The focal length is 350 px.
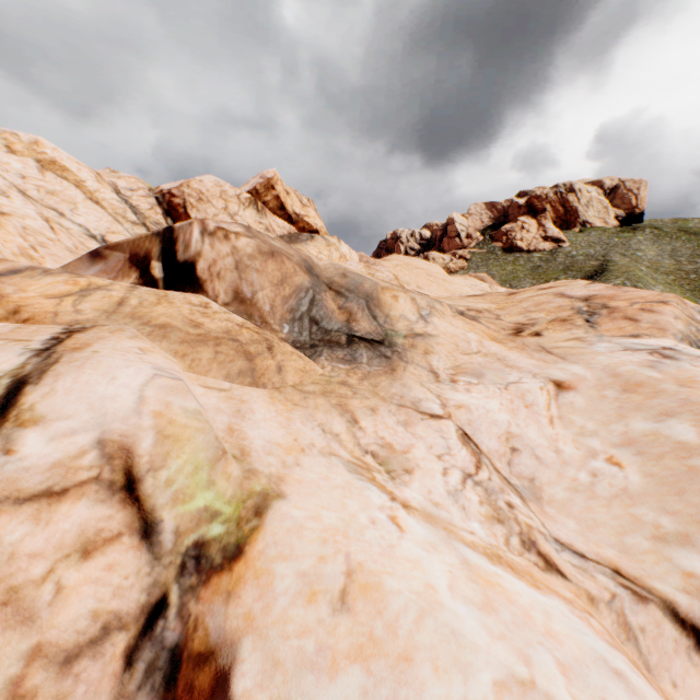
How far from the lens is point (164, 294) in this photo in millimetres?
9047

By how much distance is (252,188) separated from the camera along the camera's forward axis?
81.1 feet

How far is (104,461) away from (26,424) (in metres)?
0.98

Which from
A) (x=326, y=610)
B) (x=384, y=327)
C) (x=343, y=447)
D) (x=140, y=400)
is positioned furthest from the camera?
(x=384, y=327)

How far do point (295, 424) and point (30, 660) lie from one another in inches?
174

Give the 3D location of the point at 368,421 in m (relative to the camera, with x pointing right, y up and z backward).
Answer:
(0.39, -1.54, -7.53)

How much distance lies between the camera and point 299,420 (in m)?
7.20

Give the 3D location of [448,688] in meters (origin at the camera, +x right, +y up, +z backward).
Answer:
(0.87, -2.98, -3.08)

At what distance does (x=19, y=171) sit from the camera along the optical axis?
14781 millimetres

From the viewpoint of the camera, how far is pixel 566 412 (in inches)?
337

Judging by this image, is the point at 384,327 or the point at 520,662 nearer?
the point at 520,662

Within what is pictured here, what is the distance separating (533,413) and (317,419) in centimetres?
518

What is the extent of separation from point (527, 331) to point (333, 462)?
1024 cm

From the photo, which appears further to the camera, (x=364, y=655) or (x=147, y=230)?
(x=147, y=230)

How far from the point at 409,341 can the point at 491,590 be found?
7584mm

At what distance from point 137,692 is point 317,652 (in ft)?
5.97

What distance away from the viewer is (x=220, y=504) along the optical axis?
4.60 meters

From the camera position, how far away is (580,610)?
4316mm

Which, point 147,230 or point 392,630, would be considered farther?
point 147,230

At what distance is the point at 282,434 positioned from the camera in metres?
6.46

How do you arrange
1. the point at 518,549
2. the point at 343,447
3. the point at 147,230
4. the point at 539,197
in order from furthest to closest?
the point at 539,197 → the point at 147,230 → the point at 343,447 → the point at 518,549

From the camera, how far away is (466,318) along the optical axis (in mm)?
13562

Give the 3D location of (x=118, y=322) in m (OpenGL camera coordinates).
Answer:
(-4.98, 0.60, -7.53)
